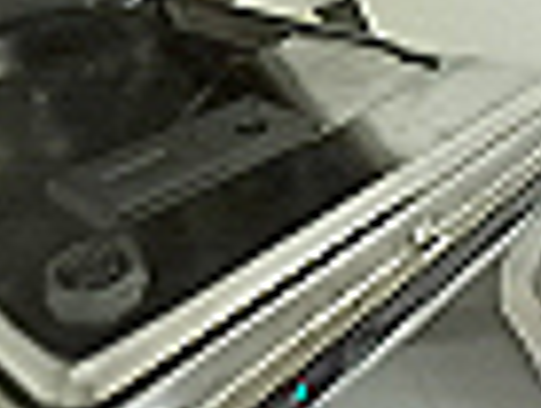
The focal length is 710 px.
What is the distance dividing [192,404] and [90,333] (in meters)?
0.061

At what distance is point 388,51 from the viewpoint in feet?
2.361

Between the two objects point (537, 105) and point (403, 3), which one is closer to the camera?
point (537, 105)

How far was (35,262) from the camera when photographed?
1.378 ft

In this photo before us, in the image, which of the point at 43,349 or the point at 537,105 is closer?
the point at 43,349

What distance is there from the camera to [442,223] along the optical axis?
492mm

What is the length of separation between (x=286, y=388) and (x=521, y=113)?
310 millimetres

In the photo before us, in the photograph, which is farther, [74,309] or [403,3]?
[403,3]

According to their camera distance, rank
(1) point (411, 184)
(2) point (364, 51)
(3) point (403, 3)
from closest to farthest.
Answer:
(1) point (411, 184) → (2) point (364, 51) → (3) point (403, 3)

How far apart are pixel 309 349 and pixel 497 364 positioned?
1.801 ft

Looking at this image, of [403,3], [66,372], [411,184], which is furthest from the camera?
[403,3]

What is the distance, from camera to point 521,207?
545mm

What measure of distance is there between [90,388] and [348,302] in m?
0.163

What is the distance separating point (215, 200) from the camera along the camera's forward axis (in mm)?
463

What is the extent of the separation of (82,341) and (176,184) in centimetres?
14.8

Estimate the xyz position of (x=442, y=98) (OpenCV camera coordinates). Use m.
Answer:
(0.144, -0.089, 0.584)

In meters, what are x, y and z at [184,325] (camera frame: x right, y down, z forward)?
(-0.043, 0.060, 0.367)

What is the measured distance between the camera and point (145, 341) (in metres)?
0.356

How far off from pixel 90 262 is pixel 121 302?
39mm

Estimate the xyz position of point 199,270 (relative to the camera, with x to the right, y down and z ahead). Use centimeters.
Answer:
(-3.9, 3.6, 40.0)

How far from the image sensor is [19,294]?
0.390 metres

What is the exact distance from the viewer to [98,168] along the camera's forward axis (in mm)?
500

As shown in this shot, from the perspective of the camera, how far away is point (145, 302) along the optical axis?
1.244 ft
